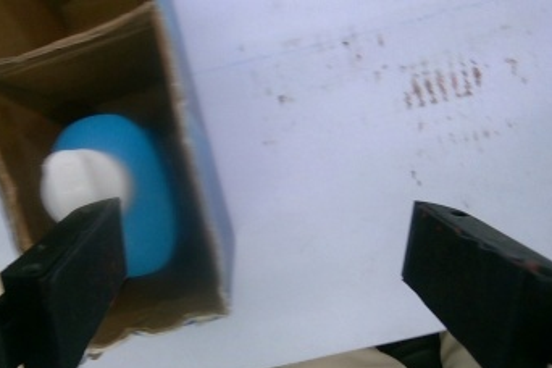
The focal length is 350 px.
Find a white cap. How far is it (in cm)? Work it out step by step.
Pixel: (84, 178)
Opposite edges: (41, 188), (129, 175)
Apparent size = √((129 - 41)² + (188 - 175)²) = 89 px
Physical size ≈ 3.5 cm
Depth = focal length × physical size / apparent size = 350 × 3.5 / 89 = 13.8 cm
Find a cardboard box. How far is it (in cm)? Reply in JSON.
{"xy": [62, 60], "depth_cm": 18.5}
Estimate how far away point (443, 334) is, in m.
0.573
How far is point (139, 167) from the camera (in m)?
0.163
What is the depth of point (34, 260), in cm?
6.9
